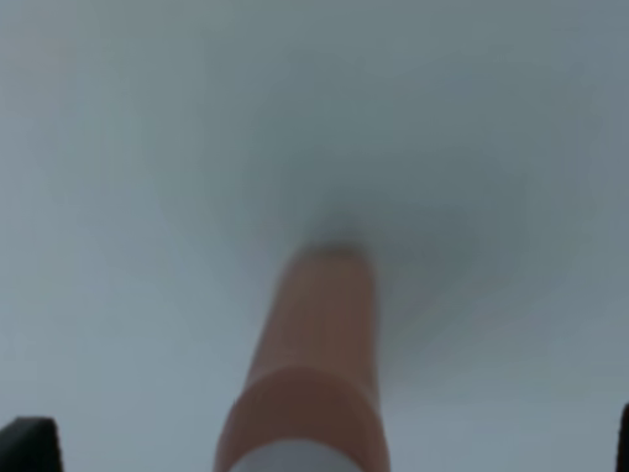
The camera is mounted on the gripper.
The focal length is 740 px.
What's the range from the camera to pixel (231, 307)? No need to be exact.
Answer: 222 mm
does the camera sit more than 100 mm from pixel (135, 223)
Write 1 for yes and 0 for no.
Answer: 1
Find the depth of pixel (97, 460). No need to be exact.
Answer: 233 mm
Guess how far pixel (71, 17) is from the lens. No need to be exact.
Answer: 210 mm
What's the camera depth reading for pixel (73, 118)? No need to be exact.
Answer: 215 mm
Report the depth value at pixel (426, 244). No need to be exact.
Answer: 216 mm
